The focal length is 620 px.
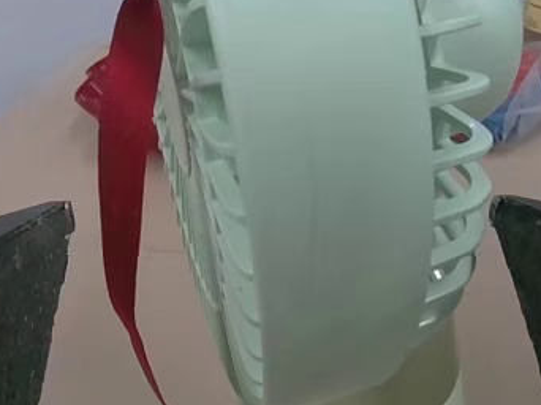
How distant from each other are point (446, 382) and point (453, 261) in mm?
104

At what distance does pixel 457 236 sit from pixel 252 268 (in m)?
0.028

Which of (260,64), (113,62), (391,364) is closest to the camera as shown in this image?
(260,64)

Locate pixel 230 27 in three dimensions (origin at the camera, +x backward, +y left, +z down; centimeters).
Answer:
(-6.1, 0.4, -1.7)

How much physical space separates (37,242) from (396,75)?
0.175 ft

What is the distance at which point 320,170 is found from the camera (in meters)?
0.065

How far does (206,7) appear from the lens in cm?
6.2

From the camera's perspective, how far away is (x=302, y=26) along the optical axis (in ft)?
0.201

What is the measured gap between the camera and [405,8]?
0.208 feet

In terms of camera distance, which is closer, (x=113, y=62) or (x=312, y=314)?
(x=312, y=314)

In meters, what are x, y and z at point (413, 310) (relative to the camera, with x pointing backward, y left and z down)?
(-0.076, -0.017, 0.013)

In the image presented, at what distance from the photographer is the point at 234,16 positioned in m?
0.061

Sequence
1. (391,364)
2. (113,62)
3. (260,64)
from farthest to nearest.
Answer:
(113,62) > (391,364) > (260,64)

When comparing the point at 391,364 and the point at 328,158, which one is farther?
the point at 391,364

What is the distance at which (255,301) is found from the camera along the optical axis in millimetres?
72

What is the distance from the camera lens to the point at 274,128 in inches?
2.47

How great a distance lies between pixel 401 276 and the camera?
71 millimetres

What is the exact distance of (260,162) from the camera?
64 millimetres

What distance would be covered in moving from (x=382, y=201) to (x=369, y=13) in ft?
0.065

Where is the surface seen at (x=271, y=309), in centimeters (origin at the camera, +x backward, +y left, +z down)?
(-7.1, 0.0, 1.2)

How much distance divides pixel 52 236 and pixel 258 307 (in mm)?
38

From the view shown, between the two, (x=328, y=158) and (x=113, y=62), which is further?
(x=113, y=62)
